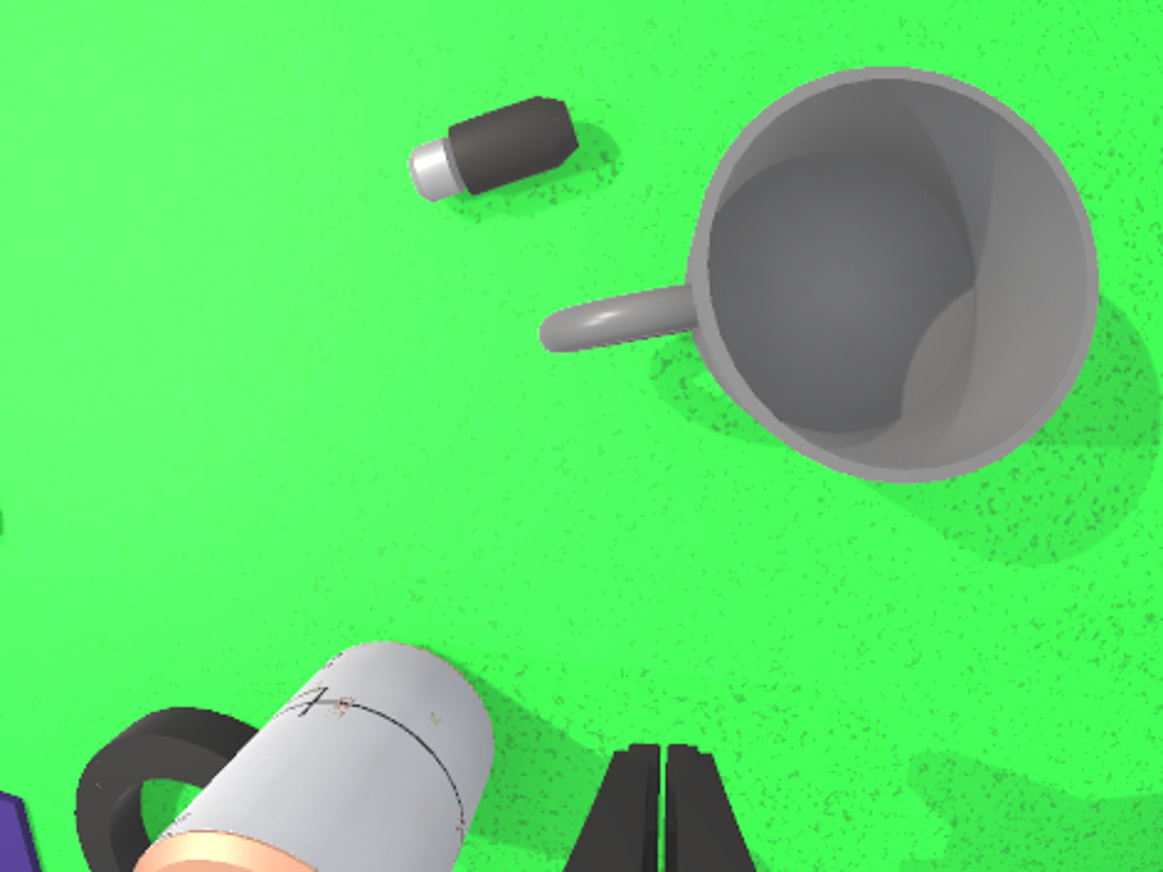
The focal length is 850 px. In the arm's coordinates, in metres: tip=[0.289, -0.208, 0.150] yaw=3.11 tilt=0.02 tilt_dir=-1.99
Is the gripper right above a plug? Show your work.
Plug: pixel (494, 149)
Spot straight below the gripper: (663, 603)
Error right in the image ≈ -0.049 m
Error up in the image ≈ 0.131 m
Image right, in the arm's axes = (cos(yaw), sin(yaw)) = (cos(3.11), sin(3.11)) = (-1.000, 0.032)
Image up, in the arm's axes = (-sin(yaw), cos(yaw)) = (-0.032, -1.000)
Move = error right · image right + error up · image up = -0.049 · (-1.000, 0.032) + 0.131 · (-0.032, -1.000) = (0.045, -0.133) m
New position = tip + move = (0.289, -0.208) + (0.045, -0.133) = (0.334, -0.341) m
Distance to move = √(0.045² + (-0.133)²) = 0.140 m
Lined up (within 0.02 m)? 0.140 ≥ 0.02, so no
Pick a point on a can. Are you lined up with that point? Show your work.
Can: pixel (338, 787)
Spot straight below the gripper: (663, 603)
Error right in the image ≈ -0.071 m
Error up in the image ≈ -0.017 m
Image right, in the arm's axes = (cos(yaw), sin(yaw)) = (cos(3.11), sin(3.11)) = (-1.000, 0.032)
Image up, in the arm's axes = (-sin(yaw), cos(yaw)) = (-0.032, -1.000)
Move = error right · image right + error up · image up = -0.071 · (-1.000, 0.032) + (-0.017) · (-0.032, -1.000) = (0.072, 0.015) m
New position = tip + move = (0.289, -0.208) + (0.072, 0.015) = (0.361, -0.193) m
Distance to move = √(0.072² + 0.015²) = 0.074 m
Lined up (within 0.02 m)? 0.074 ≥ 0.02, so no
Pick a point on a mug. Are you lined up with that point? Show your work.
Mug: pixel (880, 277)
Spot straight below the gripper: (663, 603)
Error right in the image ≈ 0.060 m
Error up in the image ≈ 0.100 m
Image right, in the arm's axes = (cos(yaw), sin(yaw)) = (cos(3.11), sin(3.11)) = (-1.000, 0.032)
Image up, in the arm's axes = (-sin(yaw), cos(yaw)) = (-0.032, -1.000)
Move = error right · image right + error up · image up = 0.060 · (-1.000, 0.032) + 0.100 · (-0.032, -1.000) = (-0.063, -0.098) m
New position = tip + move = (0.289, -0.208) + (-0.063, -0.098) = (0.226, -0.306) m
Distance to move = √((-0.063)² + (-0.098)²) = 0.117 m
Lined up (within 0.02 m)? 0.117 ≥ 0.02, so no
